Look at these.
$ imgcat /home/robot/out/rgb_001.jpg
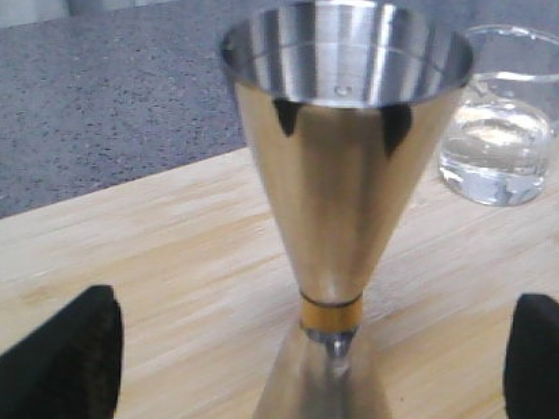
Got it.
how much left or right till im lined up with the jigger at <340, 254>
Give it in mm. Right 5 mm.
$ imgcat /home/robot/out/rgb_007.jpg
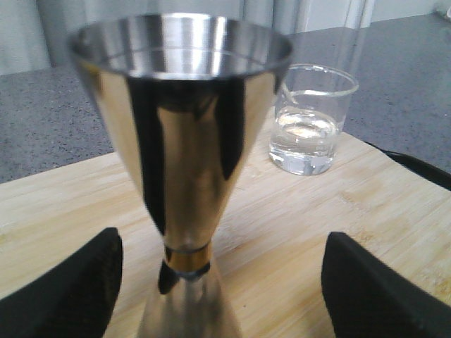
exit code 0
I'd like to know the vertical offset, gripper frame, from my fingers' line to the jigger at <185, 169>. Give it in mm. Up 44 mm.
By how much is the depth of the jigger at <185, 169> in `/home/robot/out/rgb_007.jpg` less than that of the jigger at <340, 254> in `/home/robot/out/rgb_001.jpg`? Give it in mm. 60 mm.
